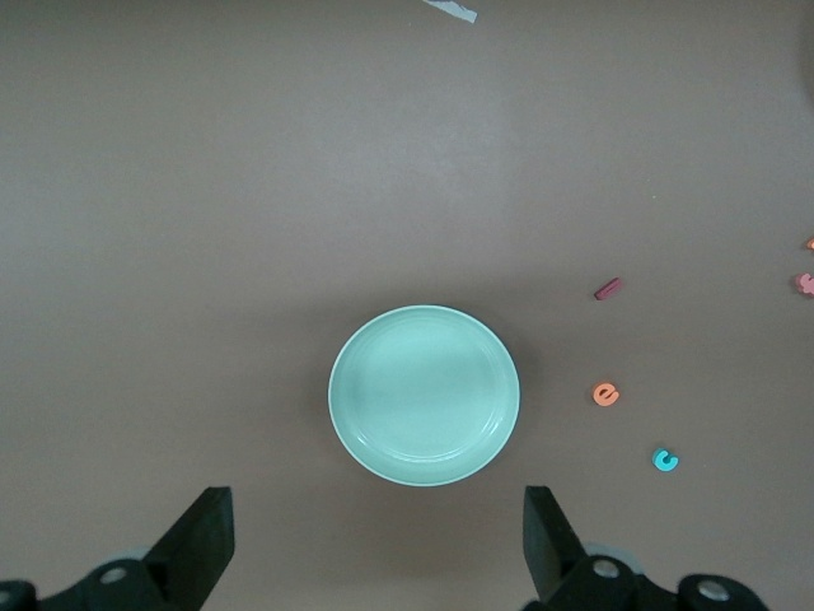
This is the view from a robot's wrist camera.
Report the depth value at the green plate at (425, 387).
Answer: 52.9 cm.
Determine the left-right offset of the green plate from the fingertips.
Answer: Right 2.5 cm.
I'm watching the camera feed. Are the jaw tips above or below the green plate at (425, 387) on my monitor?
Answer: Below.
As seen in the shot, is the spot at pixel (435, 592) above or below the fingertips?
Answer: Below.
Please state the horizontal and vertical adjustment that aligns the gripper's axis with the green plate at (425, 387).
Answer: Right 2.5 cm, down 5.2 cm.
